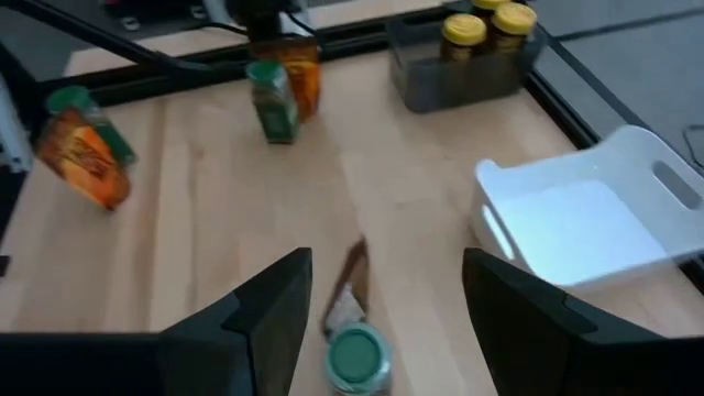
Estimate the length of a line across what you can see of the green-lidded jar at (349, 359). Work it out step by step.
True span ≈ 4.1 cm
Edges: (326, 359), (389, 359)
Apparent span = 389 − 326 = 63 px
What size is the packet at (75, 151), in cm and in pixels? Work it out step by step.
True span ≈ 11.3 cm
Edges: (48, 124), (123, 198)
Apparent span = √((123 − 48)² + (198 − 124)²) = 105 px
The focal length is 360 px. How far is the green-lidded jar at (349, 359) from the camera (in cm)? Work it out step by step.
Depth = focal length × true span / apparent span = 360 × 4.1 / 63 = 23.4 cm
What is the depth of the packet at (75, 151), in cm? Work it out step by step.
Depth = focal length × true span / apparent span = 360 × 11.3 / 105 = 38.7 cm
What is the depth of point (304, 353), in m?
0.333
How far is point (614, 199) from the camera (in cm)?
40.3
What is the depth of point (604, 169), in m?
0.402
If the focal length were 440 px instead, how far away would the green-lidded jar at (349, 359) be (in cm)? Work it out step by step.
Depth = focal length × true span / apparent span = 440 × 4.1 / 63 = 28.6 cm
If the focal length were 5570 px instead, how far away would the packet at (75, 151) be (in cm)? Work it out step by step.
Depth = focal length × true span / apparent span = 5570 × 11.3 / 105 = 599.4 cm
